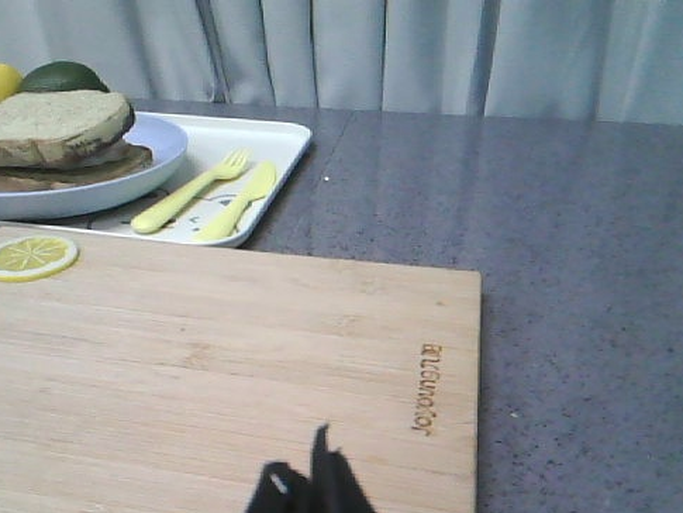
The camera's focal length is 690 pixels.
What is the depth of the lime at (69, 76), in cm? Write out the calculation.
True span ≈ 6.5 cm
Opposite edges: (26, 76), (97, 76)
Apparent span = 97 - 26 = 71 px
Distance = focal length × true span / apparent span = 690 × 6.5 / 71 = 63.2 cm
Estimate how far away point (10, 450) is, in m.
0.305
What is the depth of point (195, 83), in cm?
79.3
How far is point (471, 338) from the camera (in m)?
0.368
